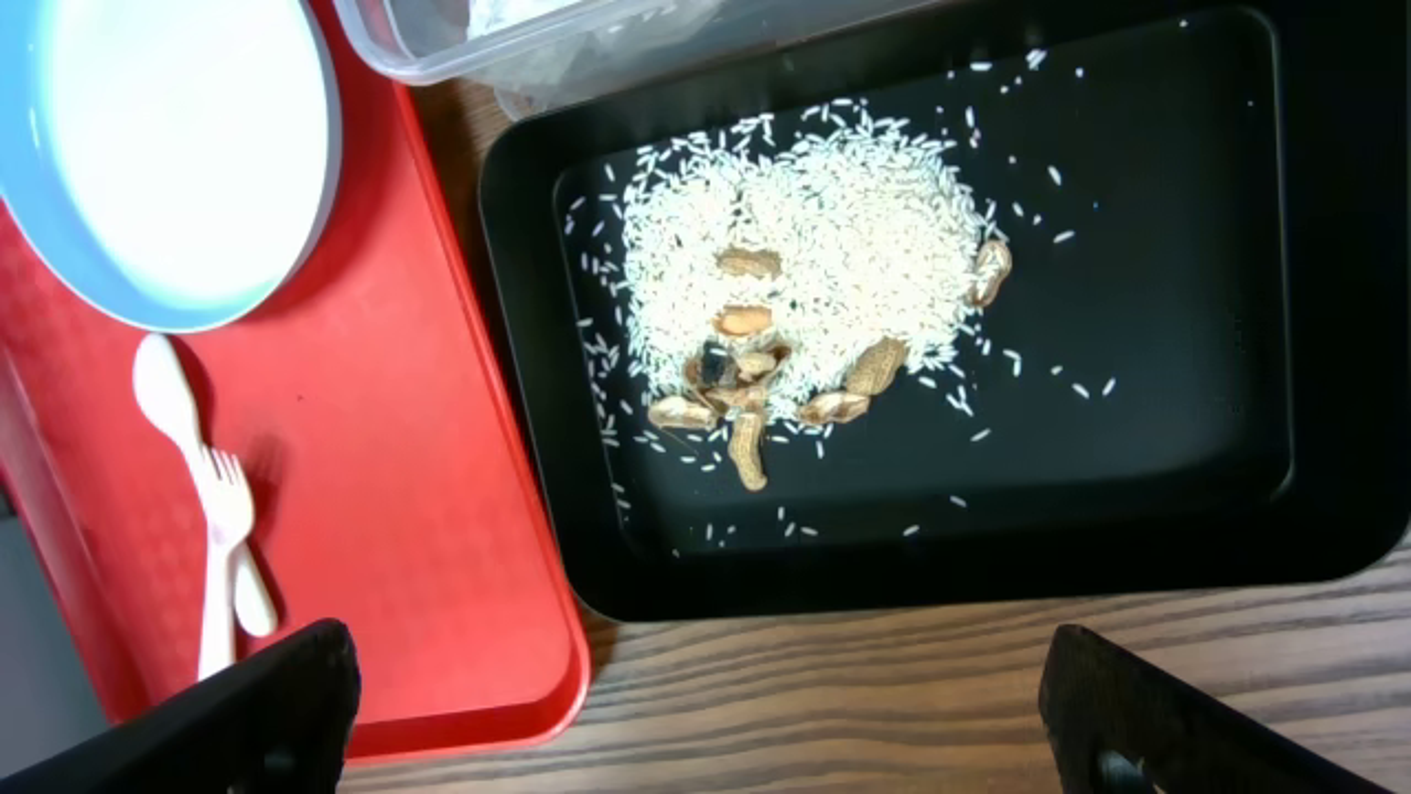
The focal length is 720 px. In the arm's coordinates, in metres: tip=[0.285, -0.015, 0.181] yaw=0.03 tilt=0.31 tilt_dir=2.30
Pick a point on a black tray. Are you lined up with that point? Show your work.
Black tray: at (1218, 477)
Where the gripper would land: (802, 396)
Offset right in the image ≈ 0.145 m
Offset up in the image ≈ -0.022 m
Image right, in the arm's axes = (cos(yaw), sin(yaw)) = (cos(0.03), sin(0.03)) = (1.000, 0.030)
Image up, in the arm's axes = (-sin(yaw), cos(yaw)) = (-0.030, 1.000)
Move = offset right × image right + offset up × image up = 0.145 × (1.000, 0.030) + (-0.022) × (-0.030, 1.000) = (0.146, -0.018) m
Goal = tip + move = (0.285, -0.015) + (0.146, -0.018) = (0.431, -0.033) m
Length of the move = √(0.146² + (-0.018)²) = 0.147 m
Lined up (within 0.02 m)? 0.147 ≥ 0.02, so no
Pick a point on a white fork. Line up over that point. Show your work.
White fork: at (223, 486)
Where the gripper would land: (802, 396)
Offset right in the image ≈ -0.278 m
Offset up in the image ≈ -0.057 m
Image right, in the arm's axes = (cos(yaw), sin(yaw)) = (cos(0.03), sin(0.03)) = (1.000, 0.030)
Image up, in the arm's axes = (-sin(yaw), cos(yaw)) = (-0.030, 1.000)
Move = offset right × image right + offset up × image up = -0.278 × (1.000, 0.030) + (-0.057) × (-0.030, 1.000) = (-0.276, -0.065) m
Goal = tip + move = (0.285, -0.015) + (-0.276, -0.065) = (0.009, -0.080) m
Length of the move = √((-0.276)² + (-0.065)²) = 0.284 m
Lined up to begin with (within 0.02 m)? 0.284 ≥ 0.02, so no
